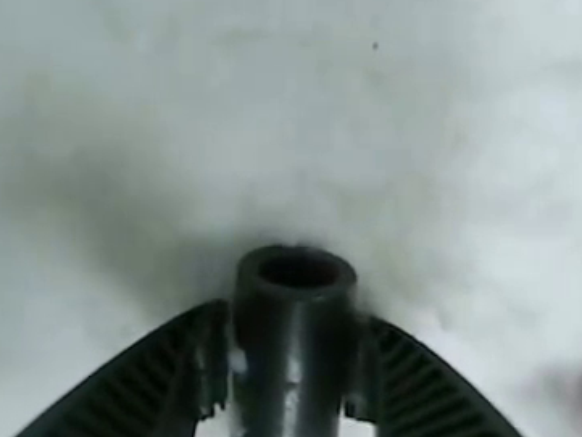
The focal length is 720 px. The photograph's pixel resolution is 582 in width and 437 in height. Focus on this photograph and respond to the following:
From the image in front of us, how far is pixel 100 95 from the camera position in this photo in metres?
0.101

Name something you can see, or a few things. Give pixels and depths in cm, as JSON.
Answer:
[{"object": "short black sleeve", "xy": [292, 357], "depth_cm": 10.7}]

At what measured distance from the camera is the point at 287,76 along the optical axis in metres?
0.100

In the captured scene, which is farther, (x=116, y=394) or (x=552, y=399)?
(x=552, y=399)

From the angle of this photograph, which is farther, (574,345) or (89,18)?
(574,345)

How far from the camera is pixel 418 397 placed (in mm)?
101

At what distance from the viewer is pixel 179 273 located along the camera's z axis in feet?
0.367

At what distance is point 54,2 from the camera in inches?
3.79

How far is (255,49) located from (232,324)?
4.2cm

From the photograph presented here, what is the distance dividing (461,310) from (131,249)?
2.06 inches

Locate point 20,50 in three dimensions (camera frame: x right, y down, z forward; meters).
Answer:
(-0.037, -0.023, 0.098)

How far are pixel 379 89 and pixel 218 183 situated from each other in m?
0.027

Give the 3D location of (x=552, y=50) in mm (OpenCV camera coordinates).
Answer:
(35, -23, 100)

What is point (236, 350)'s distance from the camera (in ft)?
0.368

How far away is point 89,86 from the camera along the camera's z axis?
0.328 feet

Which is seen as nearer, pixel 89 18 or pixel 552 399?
pixel 89 18

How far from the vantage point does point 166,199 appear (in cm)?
10.7
